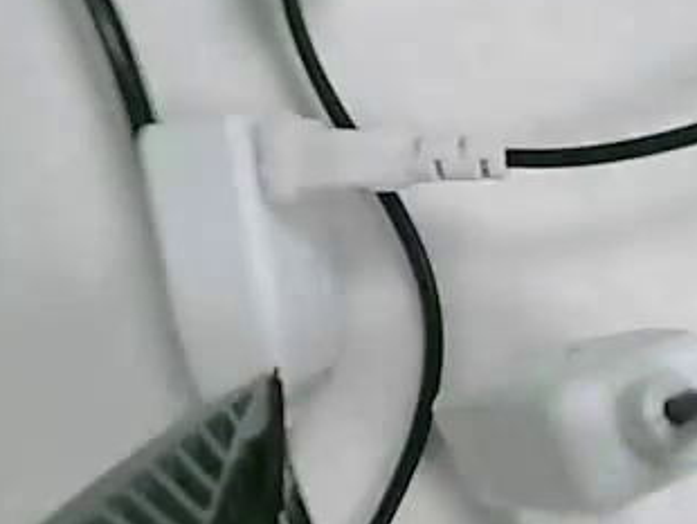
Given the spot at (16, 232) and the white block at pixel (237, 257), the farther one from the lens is the spot at (16, 232).
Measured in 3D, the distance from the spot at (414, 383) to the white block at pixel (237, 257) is 4.2 centimeters.
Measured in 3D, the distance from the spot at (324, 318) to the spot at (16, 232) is 6.7 centimeters.
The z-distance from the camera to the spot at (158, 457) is 11.3 centimeters.
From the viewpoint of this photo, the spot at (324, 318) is 18.5 centimeters away.
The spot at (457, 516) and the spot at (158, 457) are 9.0 centimeters apart.
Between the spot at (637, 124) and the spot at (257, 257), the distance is 7.0 centimeters.
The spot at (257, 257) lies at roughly 17.4 centimeters from the camera.
